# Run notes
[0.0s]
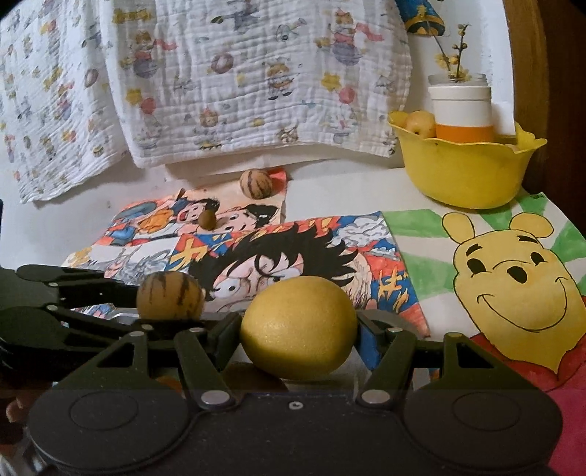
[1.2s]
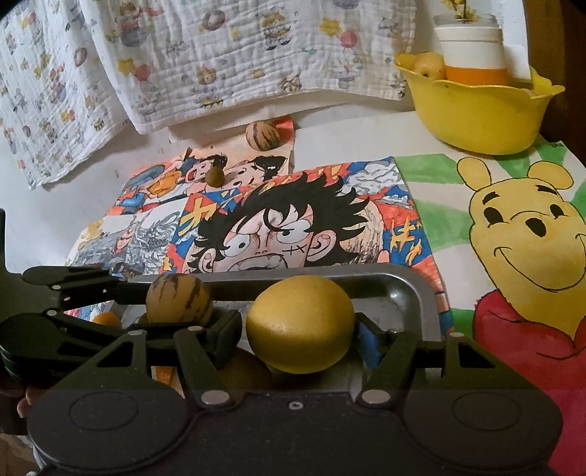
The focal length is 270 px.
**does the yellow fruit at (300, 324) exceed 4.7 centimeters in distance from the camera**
yes

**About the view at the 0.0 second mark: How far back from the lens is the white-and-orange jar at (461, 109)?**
23.5 centimeters

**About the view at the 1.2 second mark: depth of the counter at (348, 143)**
34.2 centimeters

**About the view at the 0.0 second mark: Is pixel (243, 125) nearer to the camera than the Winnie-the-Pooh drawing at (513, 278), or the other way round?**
the Winnie-the-Pooh drawing at (513, 278)

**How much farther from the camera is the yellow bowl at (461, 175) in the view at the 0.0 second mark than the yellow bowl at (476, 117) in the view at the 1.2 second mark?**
4.5 centimeters

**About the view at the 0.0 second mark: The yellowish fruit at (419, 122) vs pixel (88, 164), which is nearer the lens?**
the yellowish fruit at (419, 122)

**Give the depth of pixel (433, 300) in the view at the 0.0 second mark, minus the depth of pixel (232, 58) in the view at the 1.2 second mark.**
-11.7 centimeters

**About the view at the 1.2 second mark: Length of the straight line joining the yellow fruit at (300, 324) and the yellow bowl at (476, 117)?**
26.0 centimeters

